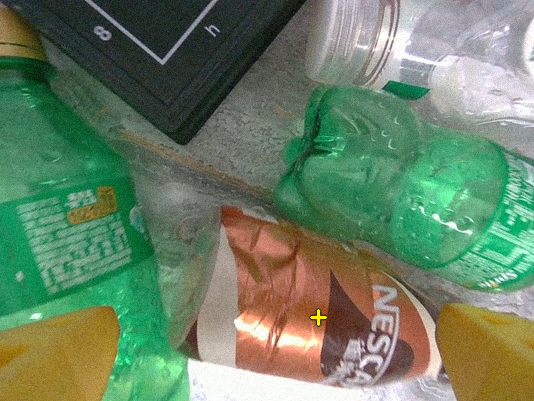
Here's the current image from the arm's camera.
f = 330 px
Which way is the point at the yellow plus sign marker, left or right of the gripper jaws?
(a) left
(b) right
(b) right
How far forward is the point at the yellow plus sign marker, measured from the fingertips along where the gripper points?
0.5 inches
